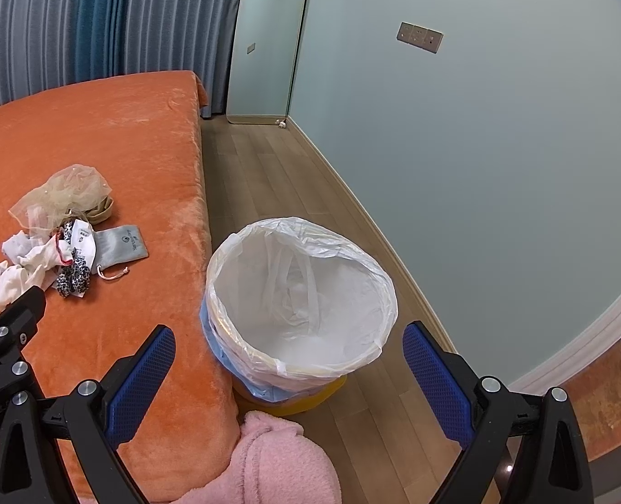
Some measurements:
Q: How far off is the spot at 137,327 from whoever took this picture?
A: About 28.6 centimetres
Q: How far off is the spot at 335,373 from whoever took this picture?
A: About 28.4 centimetres
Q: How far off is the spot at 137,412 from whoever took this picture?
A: About 6.8 centimetres
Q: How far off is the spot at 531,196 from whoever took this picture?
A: About 60.6 centimetres
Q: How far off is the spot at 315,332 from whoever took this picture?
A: About 54.0 centimetres
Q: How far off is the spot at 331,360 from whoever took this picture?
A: About 45.9 centimetres
